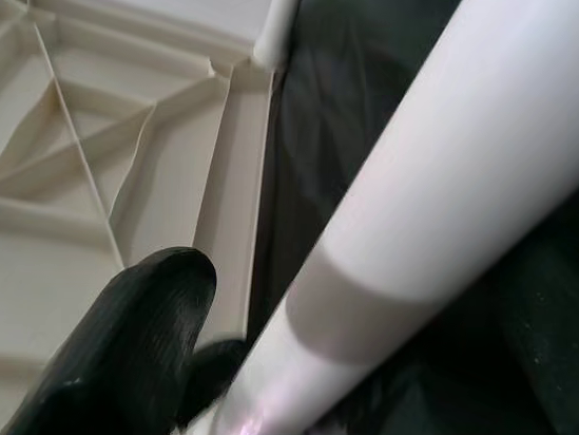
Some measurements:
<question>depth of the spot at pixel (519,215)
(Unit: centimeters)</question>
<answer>In this image, the depth of the spot at pixel (519,215) is roughly 6.8 cm.</answer>
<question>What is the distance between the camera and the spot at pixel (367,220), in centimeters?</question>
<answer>The distance between the lens and the spot at pixel (367,220) is 7.8 cm.</answer>
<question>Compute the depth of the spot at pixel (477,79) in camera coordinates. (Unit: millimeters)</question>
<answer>The spot at pixel (477,79) is at a depth of 63 mm.</answer>
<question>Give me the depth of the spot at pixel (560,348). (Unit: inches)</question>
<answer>Relative to the camera, the spot at pixel (560,348) sits at a depth of 2.7 in.</answer>
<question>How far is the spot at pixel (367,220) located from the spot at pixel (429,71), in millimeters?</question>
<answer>Going straight from the spot at pixel (367,220) to the spot at pixel (429,71) covers 28 mm.</answer>
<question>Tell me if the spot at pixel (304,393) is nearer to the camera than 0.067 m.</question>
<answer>no</answer>
